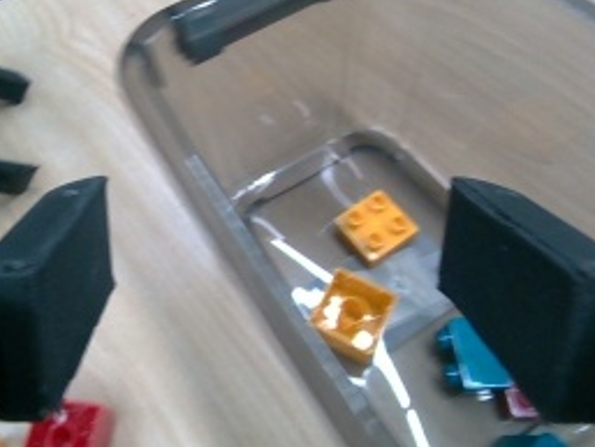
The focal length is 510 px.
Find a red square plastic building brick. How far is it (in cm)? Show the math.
Pixel: (75, 434)
Edge pixels: (31, 428), (112, 428)
Apparent size = 112 - 31 = 81 px
Actual size ≈ 3.6 cm
Distance = focal length × actual size / apparent size = 510 × 3.6 / 81 = 22.7 cm
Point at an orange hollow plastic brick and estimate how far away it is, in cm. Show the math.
Pixel: (378, 228)
Edge pixels: (359, 205), (394, 248)
Apparent size = √((394 - 359)² + (248 - 205)²) = 55 px
Actual size ≈ 2.9 cm
Distance = focal length × actual size / apparent size = 510 × 2.9 / 55 = 26.9 cm
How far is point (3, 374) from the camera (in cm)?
7.0
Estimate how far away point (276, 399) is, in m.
0.242
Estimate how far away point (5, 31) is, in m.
0.417
